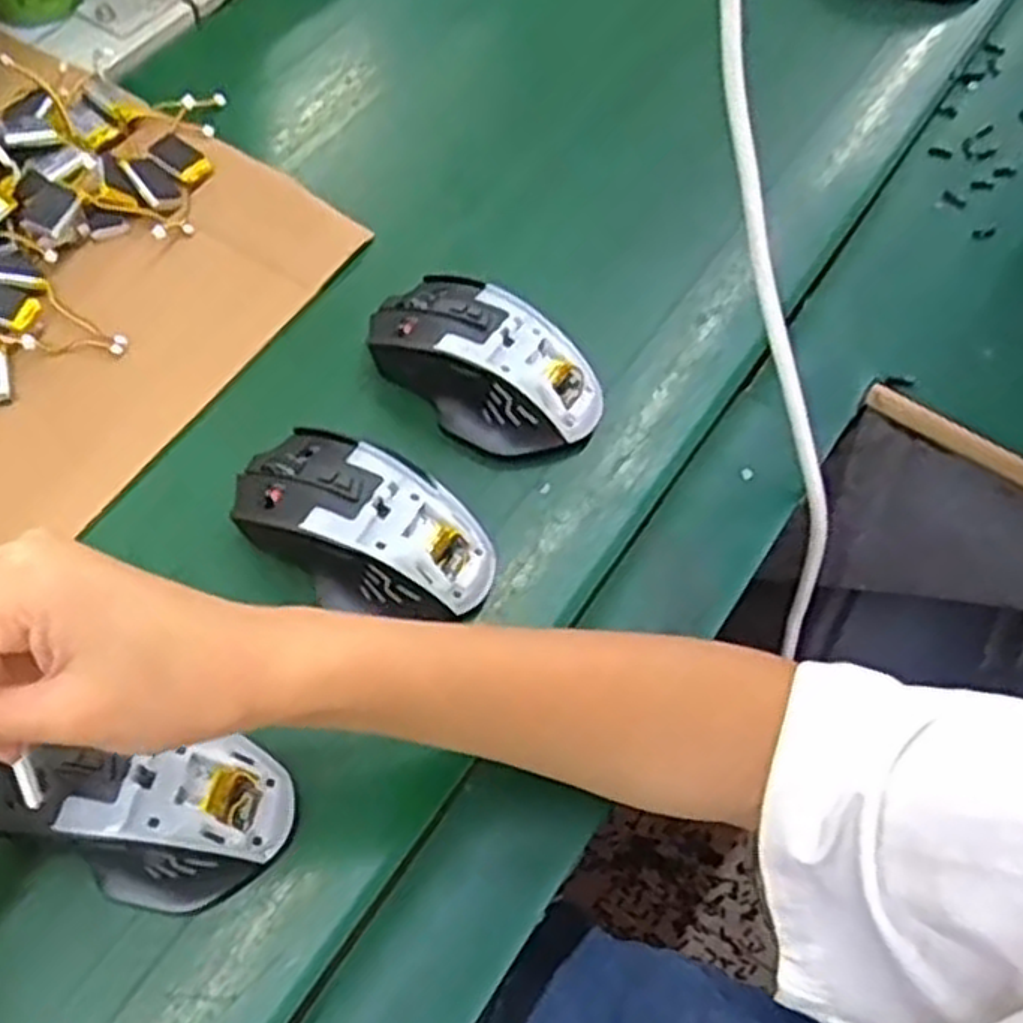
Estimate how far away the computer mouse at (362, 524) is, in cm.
41.9
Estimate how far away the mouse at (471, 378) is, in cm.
46.4
